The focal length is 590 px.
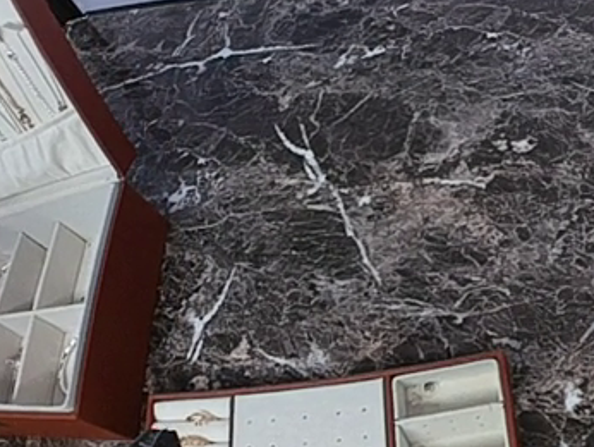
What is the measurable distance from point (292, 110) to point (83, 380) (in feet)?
0.840

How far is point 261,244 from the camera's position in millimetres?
404

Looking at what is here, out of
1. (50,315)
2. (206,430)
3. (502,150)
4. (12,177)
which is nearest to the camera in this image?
(206,430)

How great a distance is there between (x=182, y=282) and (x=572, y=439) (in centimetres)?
27.7

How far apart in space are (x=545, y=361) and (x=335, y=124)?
0.233 m

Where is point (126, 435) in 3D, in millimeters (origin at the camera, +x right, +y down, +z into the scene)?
(-113, 137, 357)

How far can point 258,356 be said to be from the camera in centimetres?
35.9

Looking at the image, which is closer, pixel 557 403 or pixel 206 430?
pixel 557 403

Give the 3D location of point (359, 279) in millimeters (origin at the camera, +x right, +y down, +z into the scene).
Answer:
(38, 34, 356)

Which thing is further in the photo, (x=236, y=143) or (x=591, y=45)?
(x=236, y=143)

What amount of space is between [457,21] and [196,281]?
11.10 inches

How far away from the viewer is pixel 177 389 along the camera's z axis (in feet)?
1.220

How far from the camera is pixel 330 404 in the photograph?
0.978ft

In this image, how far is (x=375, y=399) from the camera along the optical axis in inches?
11.37

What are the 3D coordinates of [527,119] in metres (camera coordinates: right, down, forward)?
(0.151, -0.067, 0.360)

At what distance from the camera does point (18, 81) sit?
384mm

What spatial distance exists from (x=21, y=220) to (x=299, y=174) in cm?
24.6

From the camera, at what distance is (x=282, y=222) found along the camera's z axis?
15.96 inches

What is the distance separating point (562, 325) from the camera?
0.285m

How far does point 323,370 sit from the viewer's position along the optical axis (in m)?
0.335

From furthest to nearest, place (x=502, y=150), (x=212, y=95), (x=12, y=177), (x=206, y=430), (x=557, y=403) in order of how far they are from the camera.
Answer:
1. (x=212, y=95)
2. (x=12, y=177)
3. (x=502, y=150)
4. (x=206, y=430)
5. (x=557, y=403)

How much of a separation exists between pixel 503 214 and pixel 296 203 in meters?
0.144

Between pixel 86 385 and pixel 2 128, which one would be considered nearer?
pixel 86 385
